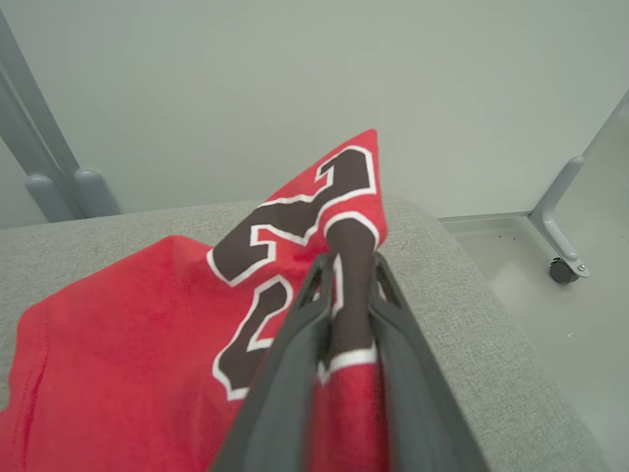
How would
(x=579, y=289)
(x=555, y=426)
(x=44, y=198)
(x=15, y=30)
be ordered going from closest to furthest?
1. (x=555, y=426)
2. (x=15, y=30)
3. (x=44, y=198)
4. (x=579, y=289)

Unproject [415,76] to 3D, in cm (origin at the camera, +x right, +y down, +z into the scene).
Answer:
(17.4, -27.5, 54.1)

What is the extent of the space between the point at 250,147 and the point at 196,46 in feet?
0.562

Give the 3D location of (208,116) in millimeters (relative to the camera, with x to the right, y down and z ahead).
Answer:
(-163, -185, 509)

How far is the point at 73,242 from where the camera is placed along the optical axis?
0.883 feet

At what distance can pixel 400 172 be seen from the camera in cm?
69.4

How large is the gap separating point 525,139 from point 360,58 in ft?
1.569

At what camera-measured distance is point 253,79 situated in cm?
48.4

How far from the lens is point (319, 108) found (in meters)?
0.544

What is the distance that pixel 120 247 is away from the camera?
264 millimetres

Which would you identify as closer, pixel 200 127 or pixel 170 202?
pixel 200 127

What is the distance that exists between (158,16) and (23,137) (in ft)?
0.856

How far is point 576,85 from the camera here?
63.1 centimetres

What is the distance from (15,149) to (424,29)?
632 mm

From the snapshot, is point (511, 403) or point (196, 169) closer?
point (511, 403)

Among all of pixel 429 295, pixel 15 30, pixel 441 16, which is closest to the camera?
pixel 429 295

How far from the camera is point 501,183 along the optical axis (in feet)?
2.672

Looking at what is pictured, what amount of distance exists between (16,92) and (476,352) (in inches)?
23.76

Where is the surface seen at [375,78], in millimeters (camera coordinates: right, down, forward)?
(102, -261, 529)

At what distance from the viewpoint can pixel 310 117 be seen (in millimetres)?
552

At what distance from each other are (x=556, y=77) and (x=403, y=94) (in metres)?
0.338

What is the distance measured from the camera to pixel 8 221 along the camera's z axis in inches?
21.36

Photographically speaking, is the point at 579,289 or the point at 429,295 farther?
the point at 579,289
